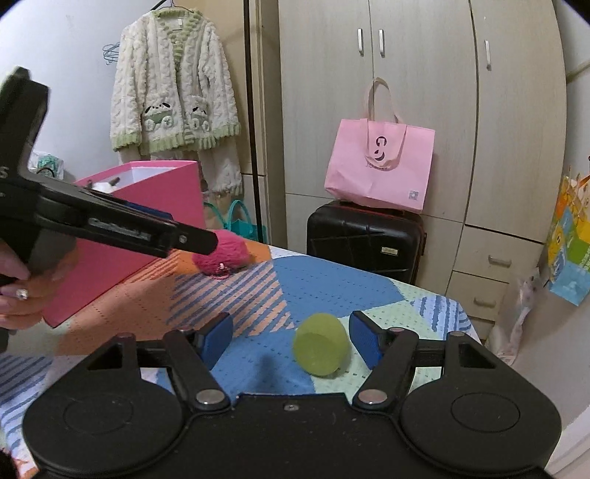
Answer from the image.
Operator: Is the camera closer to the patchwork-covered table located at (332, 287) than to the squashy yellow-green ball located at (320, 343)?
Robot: No.
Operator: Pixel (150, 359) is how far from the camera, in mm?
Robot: 80 millimetres.
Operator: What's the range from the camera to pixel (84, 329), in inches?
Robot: 8.7 inches.
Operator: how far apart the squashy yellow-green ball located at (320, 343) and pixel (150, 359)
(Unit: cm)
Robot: 12.0 centimetres.
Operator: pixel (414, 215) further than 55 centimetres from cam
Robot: Yes.
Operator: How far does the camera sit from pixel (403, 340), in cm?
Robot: 8.9 centimetres.
